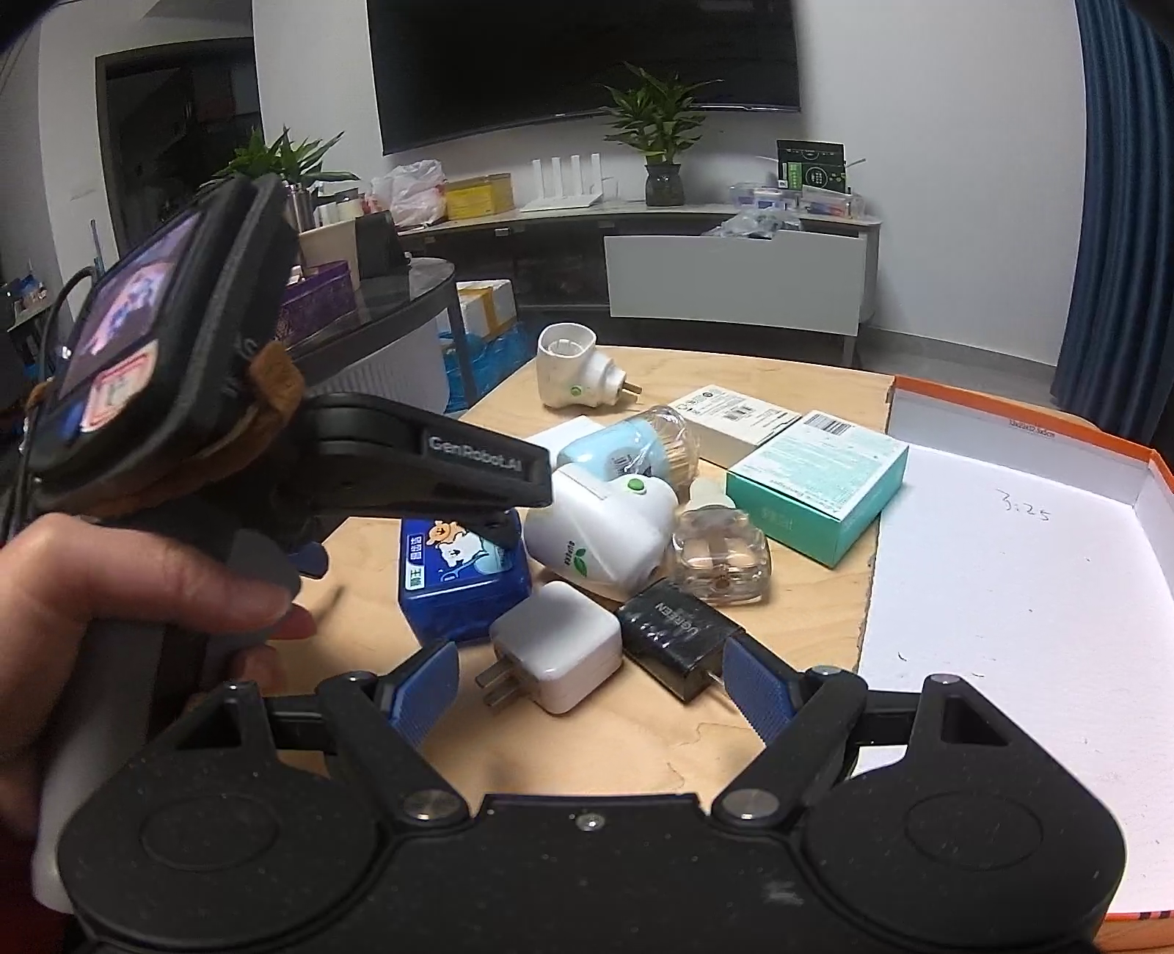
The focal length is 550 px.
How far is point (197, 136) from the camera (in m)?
2.143
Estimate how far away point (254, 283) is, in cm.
9.4
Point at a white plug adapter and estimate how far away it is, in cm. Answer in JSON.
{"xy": [556, 643], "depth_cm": 18.5}
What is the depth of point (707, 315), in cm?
111.8
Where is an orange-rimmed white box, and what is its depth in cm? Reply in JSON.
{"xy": [1025, 574], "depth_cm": 21.0}
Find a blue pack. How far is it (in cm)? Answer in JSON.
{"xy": [458, 581], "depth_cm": 20.7}
